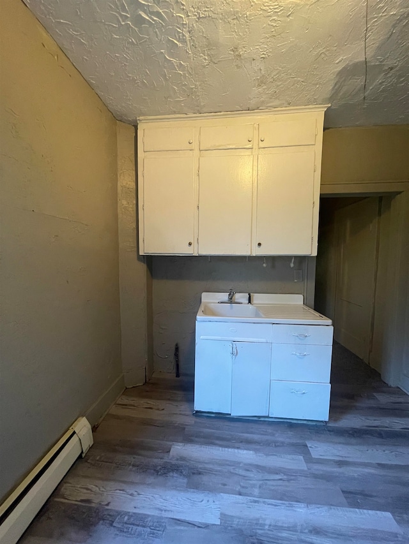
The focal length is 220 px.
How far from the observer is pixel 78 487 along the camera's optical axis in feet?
3.93

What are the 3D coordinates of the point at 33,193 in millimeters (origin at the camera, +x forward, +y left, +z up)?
(1119, 859, 395)

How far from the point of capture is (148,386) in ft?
7.10

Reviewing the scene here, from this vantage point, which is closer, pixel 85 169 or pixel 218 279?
pixel 85 169

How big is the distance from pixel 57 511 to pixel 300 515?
1.18 m

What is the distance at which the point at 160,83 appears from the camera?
4.87 ft

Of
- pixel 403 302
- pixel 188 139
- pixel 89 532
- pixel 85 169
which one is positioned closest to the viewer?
pixel 89 532

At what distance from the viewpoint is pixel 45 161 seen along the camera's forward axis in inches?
46.8

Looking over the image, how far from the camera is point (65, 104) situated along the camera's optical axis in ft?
4.34

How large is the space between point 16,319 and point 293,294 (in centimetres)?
212

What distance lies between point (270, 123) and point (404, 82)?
33.3 inches

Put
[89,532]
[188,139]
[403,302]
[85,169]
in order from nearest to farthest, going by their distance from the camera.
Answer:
[89,532] < [85,169] < [188,139] < [403,302]

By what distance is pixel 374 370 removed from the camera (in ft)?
8.29

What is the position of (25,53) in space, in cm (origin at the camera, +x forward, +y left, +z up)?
(105, 84, 103)

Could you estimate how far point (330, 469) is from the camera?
1.33 meters

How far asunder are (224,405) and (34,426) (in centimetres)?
122

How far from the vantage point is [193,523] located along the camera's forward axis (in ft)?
3.41

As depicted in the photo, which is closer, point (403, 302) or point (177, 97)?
point (177, 97)

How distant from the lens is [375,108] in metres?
1.72

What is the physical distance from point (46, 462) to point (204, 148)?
226 centimetres

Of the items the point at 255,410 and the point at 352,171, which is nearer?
the point at 255,410

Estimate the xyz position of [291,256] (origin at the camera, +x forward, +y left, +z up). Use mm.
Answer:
(2047, -796, 147)

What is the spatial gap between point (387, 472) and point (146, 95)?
289cm
